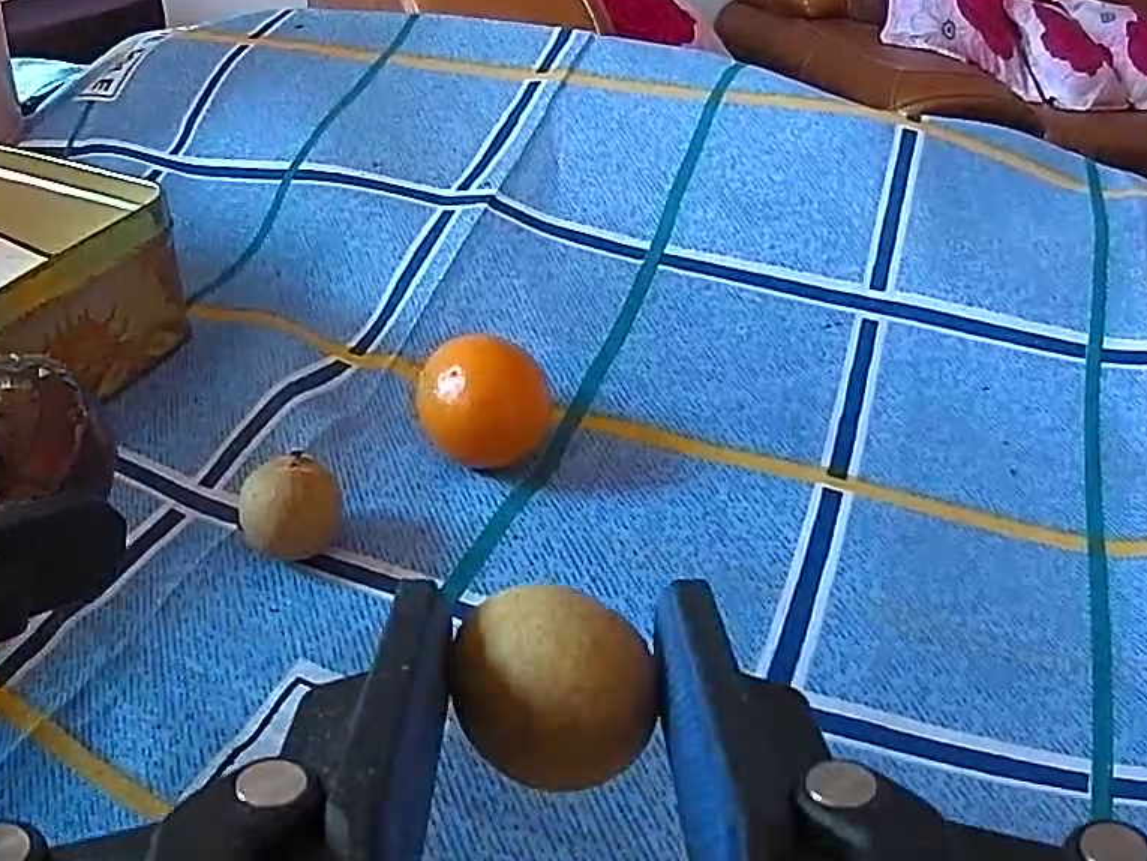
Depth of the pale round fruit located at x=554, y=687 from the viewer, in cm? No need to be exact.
11 centimeters or so.
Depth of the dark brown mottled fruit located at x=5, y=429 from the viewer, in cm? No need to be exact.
13 centimeters or so.
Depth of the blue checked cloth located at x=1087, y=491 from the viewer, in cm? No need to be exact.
23 centimeters or so.
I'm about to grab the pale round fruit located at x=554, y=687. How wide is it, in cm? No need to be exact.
It's about 3 centimeters across.
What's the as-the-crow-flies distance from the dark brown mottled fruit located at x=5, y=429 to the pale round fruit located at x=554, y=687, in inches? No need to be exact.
Somewhere around 4 inches.
